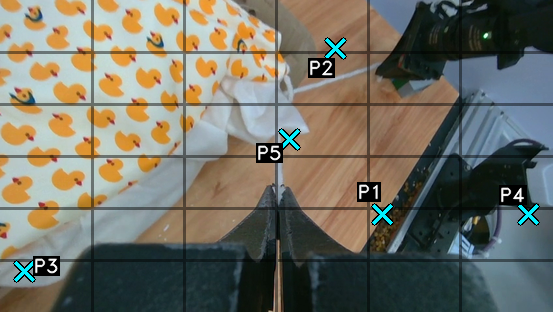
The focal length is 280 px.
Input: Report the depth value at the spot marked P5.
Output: 16.5 in
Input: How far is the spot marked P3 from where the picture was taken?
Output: 6.4 in
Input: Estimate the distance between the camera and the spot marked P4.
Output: 21.4 in
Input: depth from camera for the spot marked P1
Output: 17.0 in
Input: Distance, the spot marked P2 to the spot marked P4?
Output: 19.4 in
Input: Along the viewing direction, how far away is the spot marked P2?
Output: 20.3 in
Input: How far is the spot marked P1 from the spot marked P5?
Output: 7.2 in
